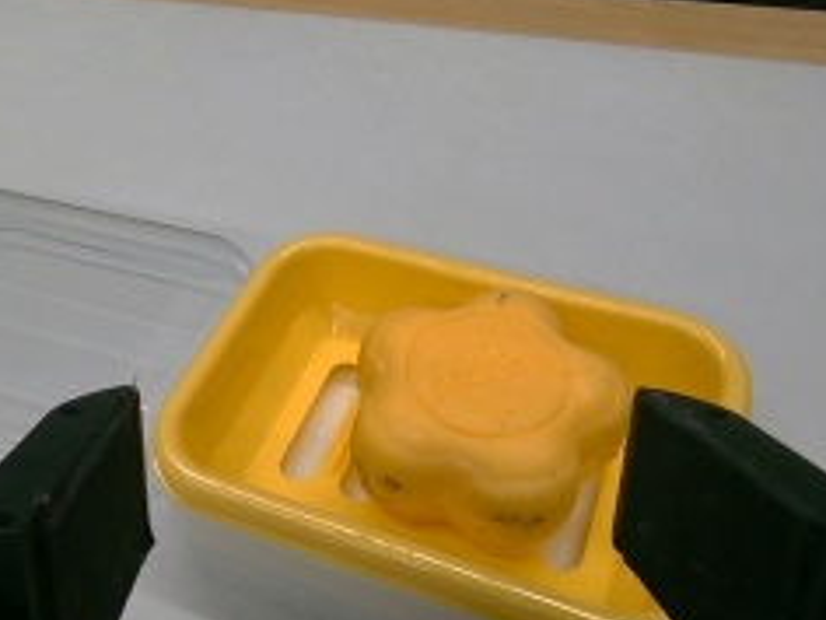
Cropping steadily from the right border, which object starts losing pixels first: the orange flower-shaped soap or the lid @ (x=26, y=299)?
the orange flower-shaped soap

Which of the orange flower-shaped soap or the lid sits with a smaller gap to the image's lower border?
the orange flower-shaped soap

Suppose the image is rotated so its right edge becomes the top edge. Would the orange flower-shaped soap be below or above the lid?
above

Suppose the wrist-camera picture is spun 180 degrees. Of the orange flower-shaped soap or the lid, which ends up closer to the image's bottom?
the lid

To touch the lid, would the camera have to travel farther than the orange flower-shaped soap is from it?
yes

